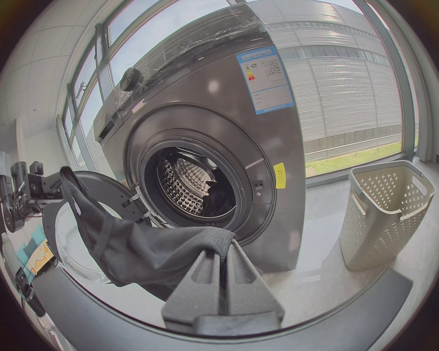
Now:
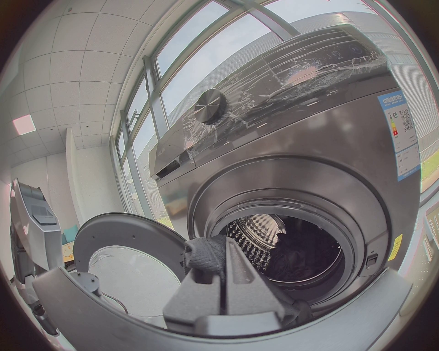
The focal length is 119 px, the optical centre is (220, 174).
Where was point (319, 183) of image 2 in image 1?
[192, 121]
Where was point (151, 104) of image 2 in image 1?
[98, 73]
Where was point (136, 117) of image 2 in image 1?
[83, 89]
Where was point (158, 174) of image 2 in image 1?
[100, 136]
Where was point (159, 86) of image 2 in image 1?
[108, 54]
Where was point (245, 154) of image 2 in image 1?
[149, 108]
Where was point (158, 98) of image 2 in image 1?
[105, 67]
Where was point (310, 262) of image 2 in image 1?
[232, 201]
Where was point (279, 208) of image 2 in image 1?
[172, 142]
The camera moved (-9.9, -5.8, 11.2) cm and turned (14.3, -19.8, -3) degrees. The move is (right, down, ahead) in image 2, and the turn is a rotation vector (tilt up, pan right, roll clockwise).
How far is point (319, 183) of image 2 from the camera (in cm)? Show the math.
Same point in image 1: (192, 121)
Lens distortion: too large to triangulate
Estimated depth ≈ 12.7 cm
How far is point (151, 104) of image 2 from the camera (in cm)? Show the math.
Same point in image 1: (98, 73)
Lens distortion: too large to triangulate
Estimated depth ≈ 122.8 cm
